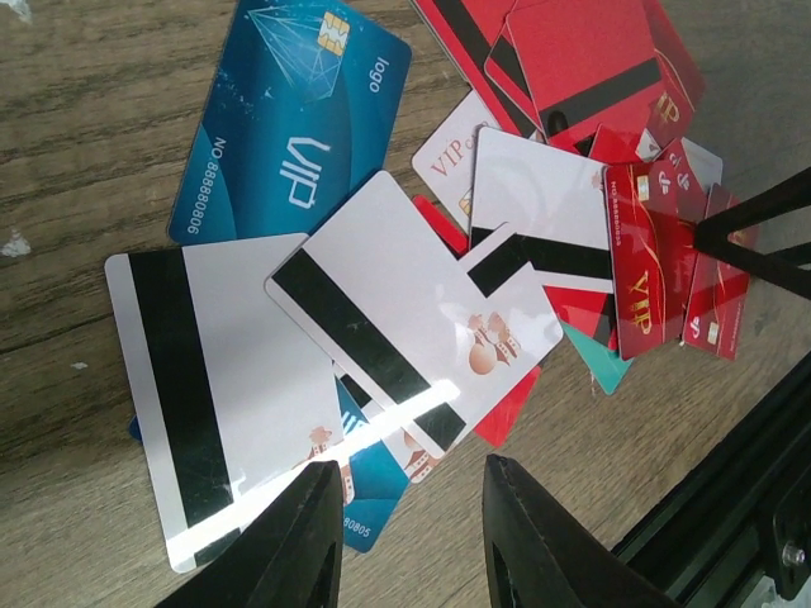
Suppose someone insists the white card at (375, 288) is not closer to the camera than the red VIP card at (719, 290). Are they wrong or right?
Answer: wrong
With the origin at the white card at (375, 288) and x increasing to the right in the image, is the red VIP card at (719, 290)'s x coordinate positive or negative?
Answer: positive
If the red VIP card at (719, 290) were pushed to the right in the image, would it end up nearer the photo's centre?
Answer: no
